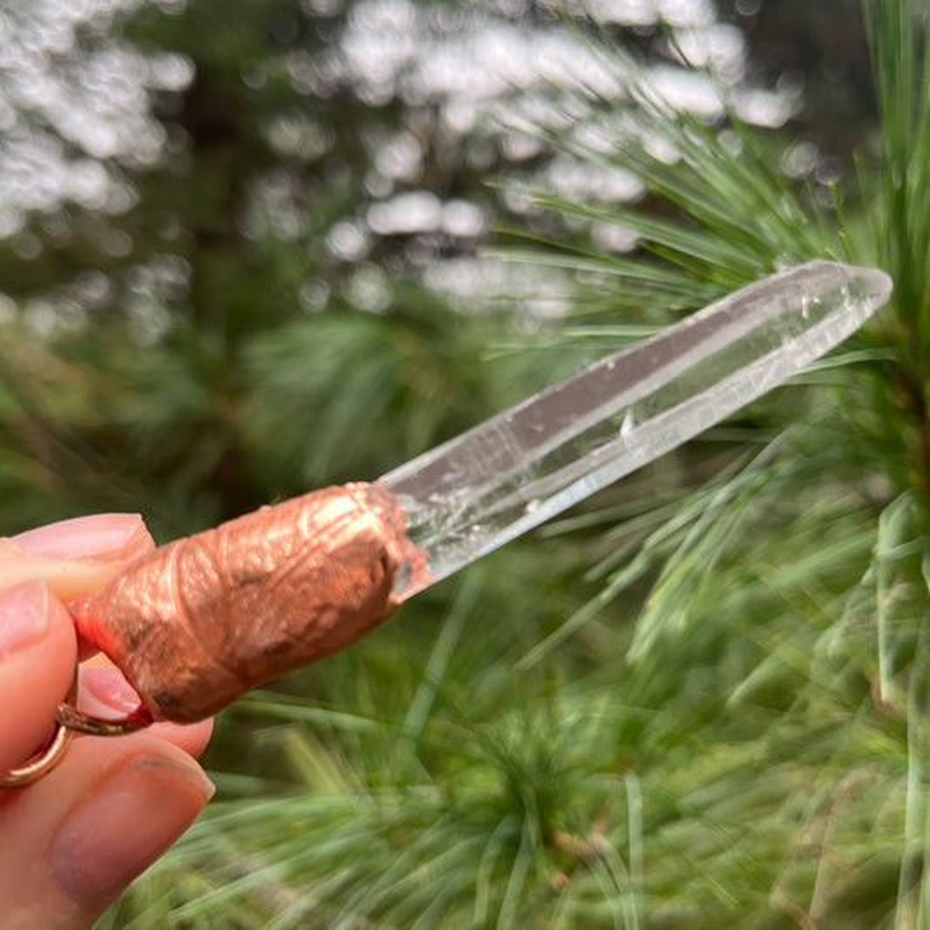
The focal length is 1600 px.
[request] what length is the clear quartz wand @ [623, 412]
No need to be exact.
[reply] 2 inches
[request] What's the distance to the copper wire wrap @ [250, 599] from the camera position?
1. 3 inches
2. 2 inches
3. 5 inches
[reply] 3
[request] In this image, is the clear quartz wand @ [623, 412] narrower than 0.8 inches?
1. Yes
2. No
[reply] 1
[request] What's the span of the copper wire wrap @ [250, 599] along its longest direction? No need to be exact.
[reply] 1 inch
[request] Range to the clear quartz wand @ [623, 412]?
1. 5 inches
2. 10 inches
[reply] 1
